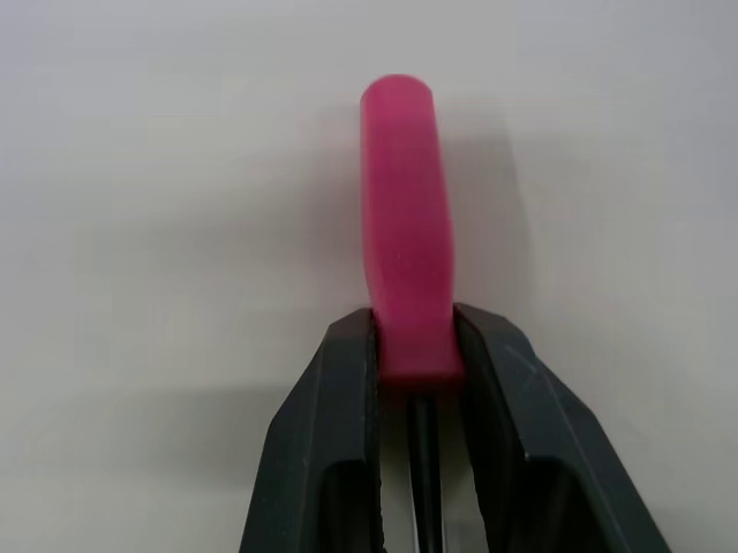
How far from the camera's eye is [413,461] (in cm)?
8.1

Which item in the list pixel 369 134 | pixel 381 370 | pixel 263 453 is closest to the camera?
pixel 263 453

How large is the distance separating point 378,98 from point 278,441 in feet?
0.267

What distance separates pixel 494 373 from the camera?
0.222ft

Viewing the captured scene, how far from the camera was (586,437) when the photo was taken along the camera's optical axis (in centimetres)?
6.1

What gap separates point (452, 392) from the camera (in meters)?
0.083

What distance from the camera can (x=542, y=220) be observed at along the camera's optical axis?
11.4cm

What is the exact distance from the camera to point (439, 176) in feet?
0.319

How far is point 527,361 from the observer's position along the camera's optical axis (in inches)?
2.73

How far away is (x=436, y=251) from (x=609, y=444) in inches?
1.78

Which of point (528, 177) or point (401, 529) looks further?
point (528, 177)

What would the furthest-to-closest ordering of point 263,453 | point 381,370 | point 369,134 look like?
point 369,134 → point 381,370 → point 263,453

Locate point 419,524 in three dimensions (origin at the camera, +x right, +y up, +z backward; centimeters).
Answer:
(0.8, -4.1, -7.6)

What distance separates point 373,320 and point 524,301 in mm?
39

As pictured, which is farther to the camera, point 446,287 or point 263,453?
point 446,287

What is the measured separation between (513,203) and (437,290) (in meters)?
0.042

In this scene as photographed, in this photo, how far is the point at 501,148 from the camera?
0.123m

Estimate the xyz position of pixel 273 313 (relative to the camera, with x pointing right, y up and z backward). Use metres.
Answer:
(-0.023, -0.008, -0.104)

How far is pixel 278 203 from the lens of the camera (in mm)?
116

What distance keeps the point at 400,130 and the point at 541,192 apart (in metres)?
0.042

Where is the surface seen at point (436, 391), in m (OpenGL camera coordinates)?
(0.011, -0.020, -0.082)

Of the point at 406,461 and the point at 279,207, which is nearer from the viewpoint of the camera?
the point at 406,461
